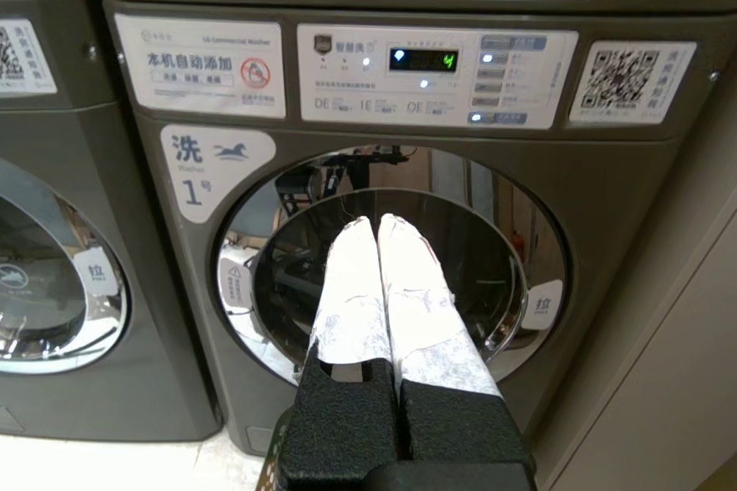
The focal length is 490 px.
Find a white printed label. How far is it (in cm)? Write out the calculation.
Location: (633, 70)
Endpoints: (632, 122), (633, 42)
Apparent span = √((633 - 632)² + (122 - 42)²) = 80 px
True span ≈ 8.8 cm
Distance = focal length · true span / apparent span = 490 · 8.8 / 80 = 53.9 cm
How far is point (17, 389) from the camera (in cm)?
102.6
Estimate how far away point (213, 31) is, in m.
0.504
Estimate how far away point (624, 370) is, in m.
0.796
